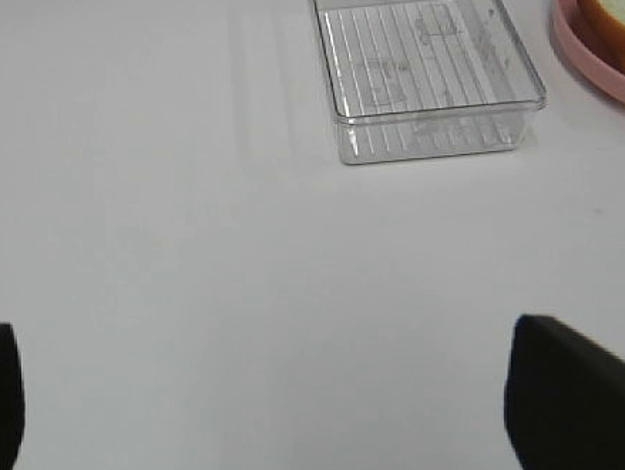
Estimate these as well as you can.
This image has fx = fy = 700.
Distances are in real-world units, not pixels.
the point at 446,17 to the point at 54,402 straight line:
411 millimeters
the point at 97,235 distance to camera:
440 millimeters
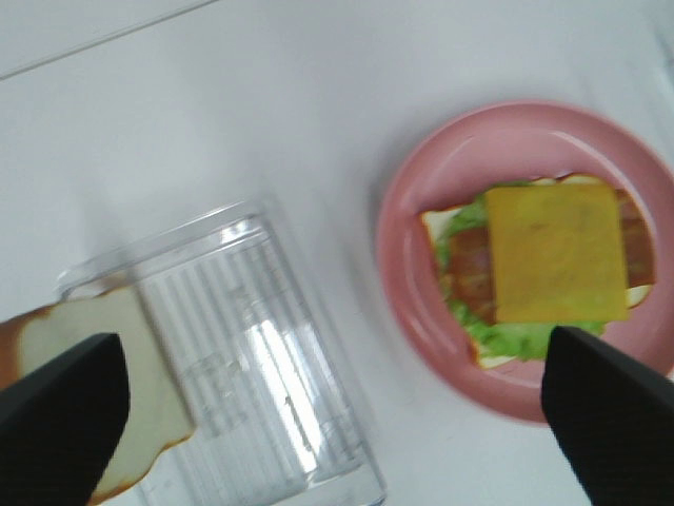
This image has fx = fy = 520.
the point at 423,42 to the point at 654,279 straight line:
215 millimeters
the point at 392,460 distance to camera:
347 millimeters
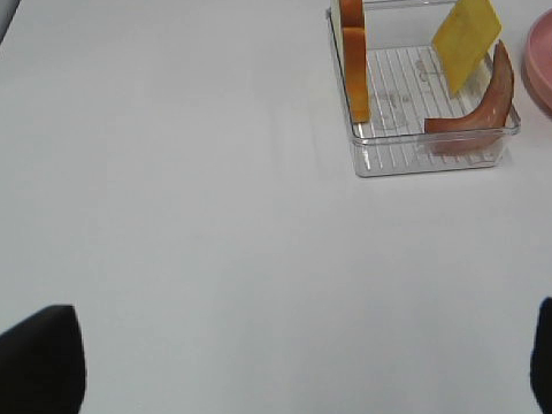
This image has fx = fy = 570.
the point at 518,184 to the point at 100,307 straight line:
337 millimeters
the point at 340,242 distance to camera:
433 millimeters
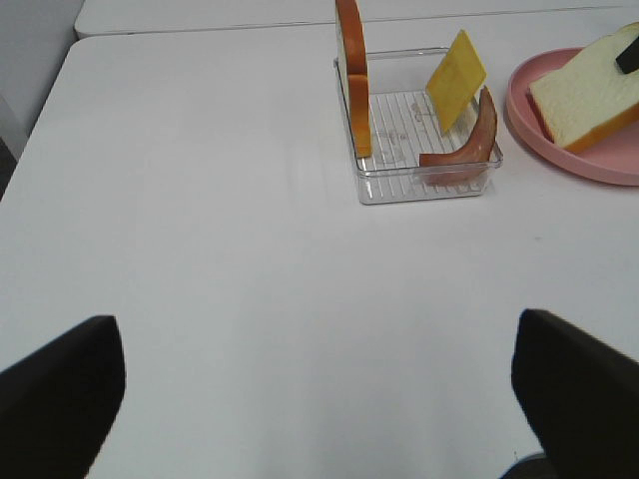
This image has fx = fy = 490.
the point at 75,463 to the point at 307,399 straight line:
272 millimeters
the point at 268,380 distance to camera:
365 millimeters
